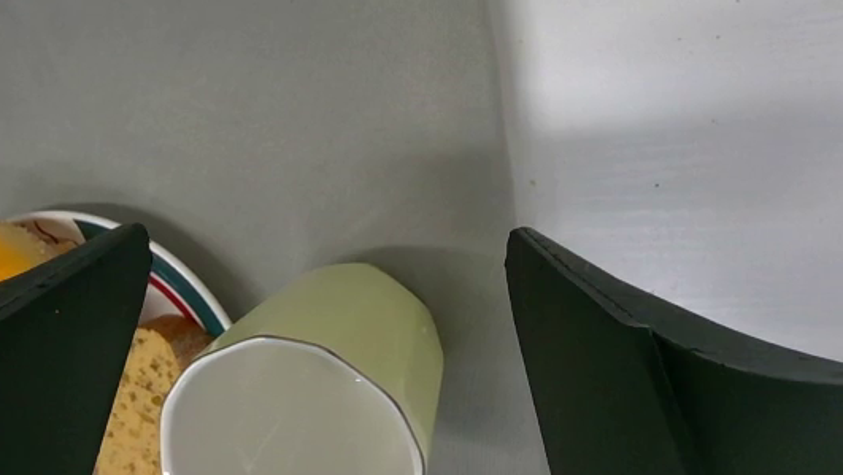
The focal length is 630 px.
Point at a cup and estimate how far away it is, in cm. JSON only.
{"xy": [297, 426], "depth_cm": 19.0}
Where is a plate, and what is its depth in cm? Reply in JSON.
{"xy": [178, 291], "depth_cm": 29.1}
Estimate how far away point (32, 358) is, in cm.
9.9
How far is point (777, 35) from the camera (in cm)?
23.8
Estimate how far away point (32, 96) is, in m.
0.32
